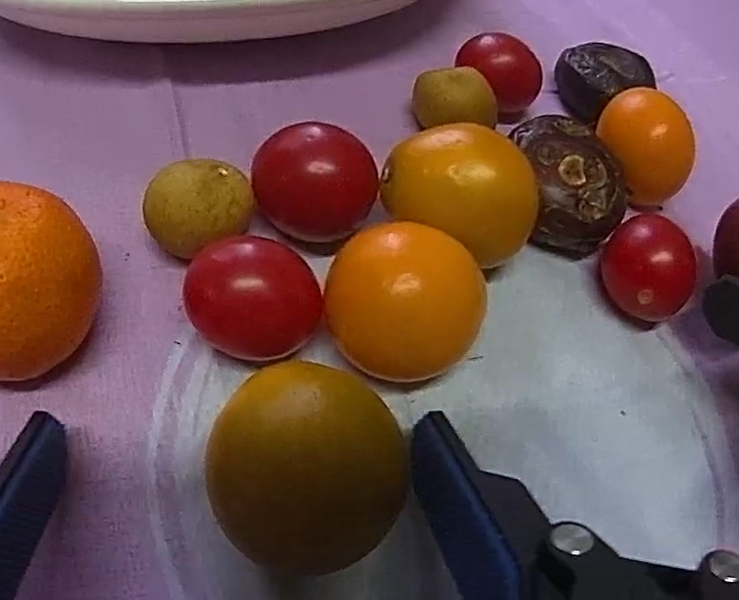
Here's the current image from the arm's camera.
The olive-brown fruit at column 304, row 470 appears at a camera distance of 0.094 m.
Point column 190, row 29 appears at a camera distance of 0.158 m.
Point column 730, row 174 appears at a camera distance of 0.217 m.
